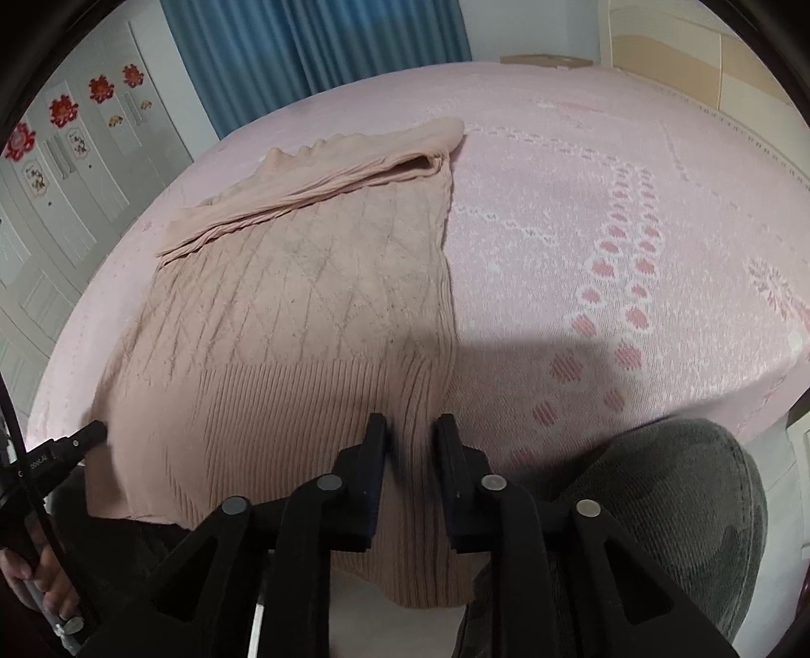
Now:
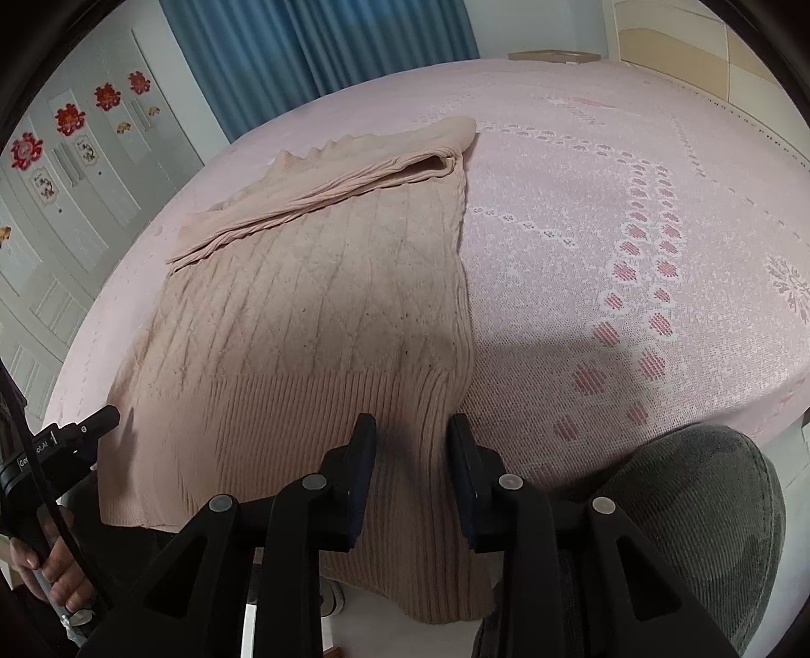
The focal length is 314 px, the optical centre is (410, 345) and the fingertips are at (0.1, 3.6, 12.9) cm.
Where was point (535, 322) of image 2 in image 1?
[515, 314]
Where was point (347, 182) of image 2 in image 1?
[335, 180]
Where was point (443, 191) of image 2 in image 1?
[429, 190]
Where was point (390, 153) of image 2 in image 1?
[379, 152]
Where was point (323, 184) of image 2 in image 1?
[313, 181]
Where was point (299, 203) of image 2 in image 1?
[289, 199]
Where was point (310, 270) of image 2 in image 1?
[299, 264]
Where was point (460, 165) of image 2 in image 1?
[447, 165]
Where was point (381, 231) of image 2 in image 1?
[369, 228]
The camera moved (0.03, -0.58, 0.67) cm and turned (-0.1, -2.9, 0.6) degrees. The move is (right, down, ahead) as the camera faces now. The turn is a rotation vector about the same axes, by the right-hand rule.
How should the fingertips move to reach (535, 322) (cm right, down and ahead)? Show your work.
Same point in image 1: (515, 314)
Lens distortion: too large to triangulate
Depth by eye ≈ 14.5 cm
Right of the camera ≈ 6.2 cm
Down from the camera ≈ -1.2 cm
From the fingertips = (right, down, depth) − fingertips = (6.2, -1.2, 14.5) − (0.1, 3.6, 12.9) = (6.1, -4.8, 1.6) cm
Between the fingers? no
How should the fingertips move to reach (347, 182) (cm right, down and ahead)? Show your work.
Same point in image 1: (335, 180)
Lens distortion: too large to triangulate
Depth by eye ≈ 25.6 cm
Right of the camera ≈ -5.8 cm
Down from the camera ≈ -15.0 cm
From the fingertips = (right, down, depth) − fingertips = (-5.8, -15.0, 25.6) − (0.1, 3.6, 12.9) = (-5.9, -18.6, 12.7) cm
Between the fingers? no
